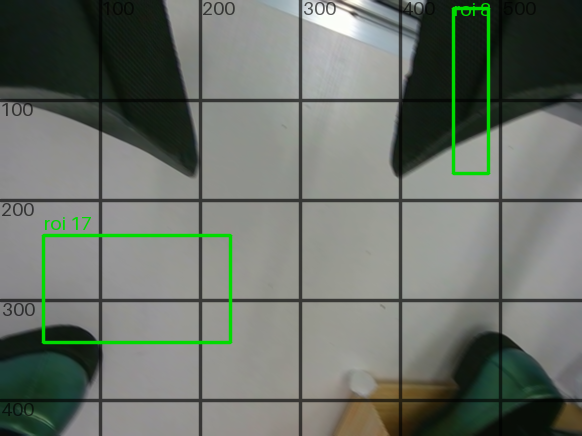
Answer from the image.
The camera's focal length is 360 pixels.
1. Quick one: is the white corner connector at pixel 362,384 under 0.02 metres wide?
no
